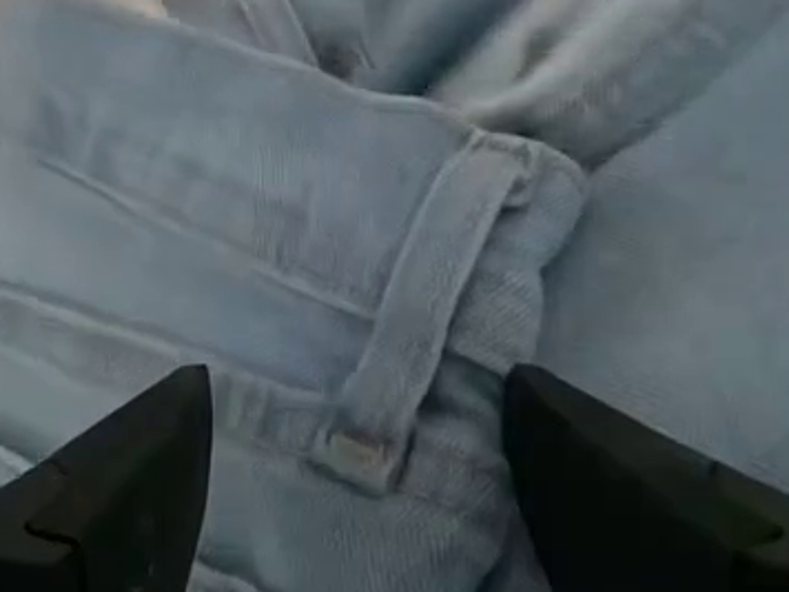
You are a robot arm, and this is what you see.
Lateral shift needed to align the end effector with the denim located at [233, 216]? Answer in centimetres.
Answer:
2.2 centimetres to the left
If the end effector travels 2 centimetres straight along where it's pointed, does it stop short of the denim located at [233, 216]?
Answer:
Yes
